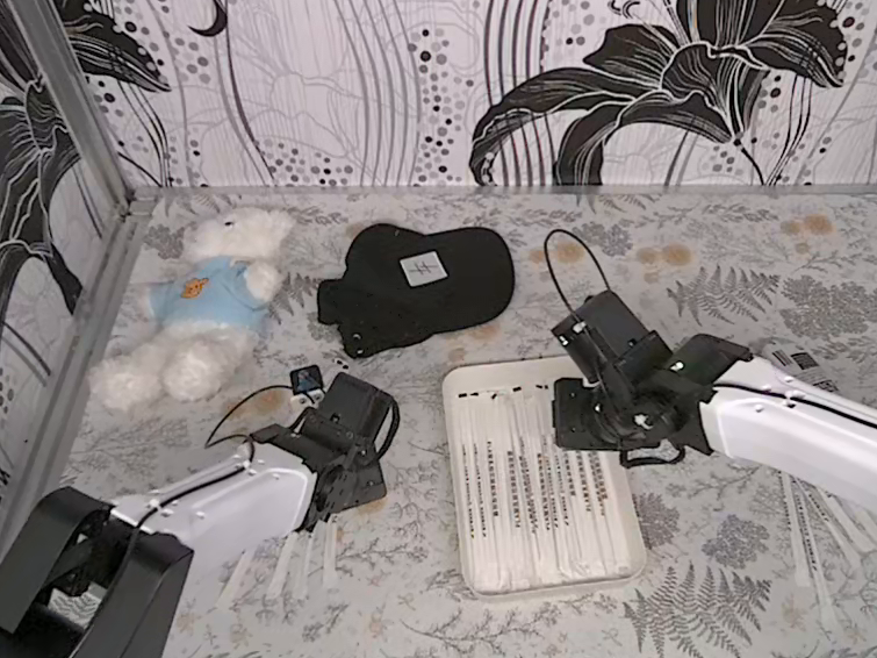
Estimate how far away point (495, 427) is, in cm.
99.0
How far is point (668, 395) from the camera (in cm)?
62.4
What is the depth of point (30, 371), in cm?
105.9
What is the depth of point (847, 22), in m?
1.08
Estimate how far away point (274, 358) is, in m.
1.06
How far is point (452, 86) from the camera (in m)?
1.14
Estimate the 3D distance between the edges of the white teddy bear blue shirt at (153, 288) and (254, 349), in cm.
17.1
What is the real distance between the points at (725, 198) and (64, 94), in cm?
91.9
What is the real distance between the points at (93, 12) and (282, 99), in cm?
25.1
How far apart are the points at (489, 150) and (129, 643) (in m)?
0.89
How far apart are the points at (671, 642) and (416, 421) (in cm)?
36.4
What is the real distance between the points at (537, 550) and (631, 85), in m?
0.61
